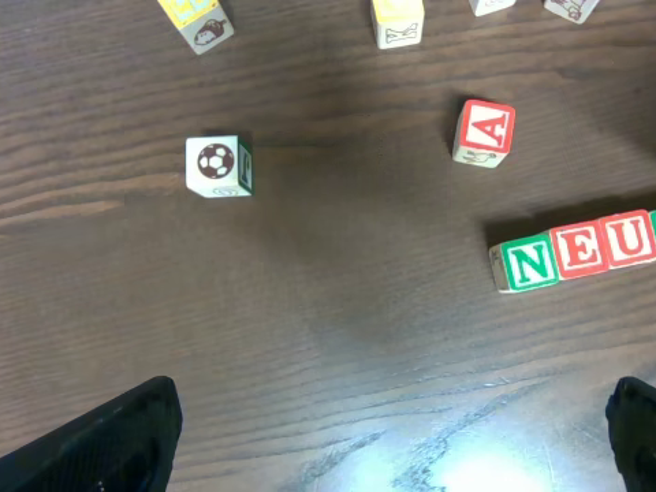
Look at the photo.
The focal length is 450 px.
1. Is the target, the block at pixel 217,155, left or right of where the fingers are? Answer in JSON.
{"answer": "left"}
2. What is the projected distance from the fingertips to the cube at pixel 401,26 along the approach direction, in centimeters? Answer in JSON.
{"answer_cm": 23.5}
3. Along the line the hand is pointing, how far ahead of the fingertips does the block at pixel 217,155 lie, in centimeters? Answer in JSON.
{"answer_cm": 18.0}
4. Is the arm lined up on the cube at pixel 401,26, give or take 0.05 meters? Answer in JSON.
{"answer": false}
